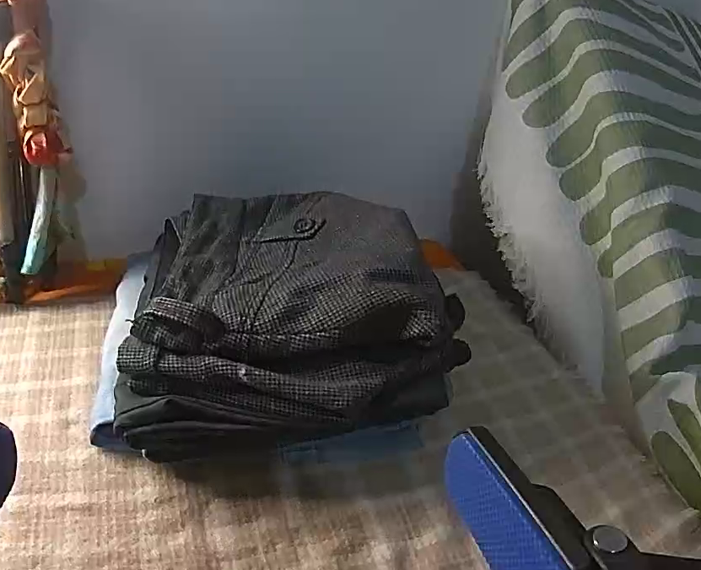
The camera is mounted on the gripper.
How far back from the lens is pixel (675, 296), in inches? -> 16.6 inches from the camera.
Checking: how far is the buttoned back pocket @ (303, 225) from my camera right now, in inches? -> That's 17.1 inches.
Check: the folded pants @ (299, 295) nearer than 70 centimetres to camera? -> yes
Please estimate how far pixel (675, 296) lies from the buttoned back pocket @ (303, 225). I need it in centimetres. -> 35.7 centimetres
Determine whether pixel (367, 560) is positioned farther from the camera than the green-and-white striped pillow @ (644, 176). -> no
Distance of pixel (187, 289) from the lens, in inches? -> 14.7 inches, roughly.
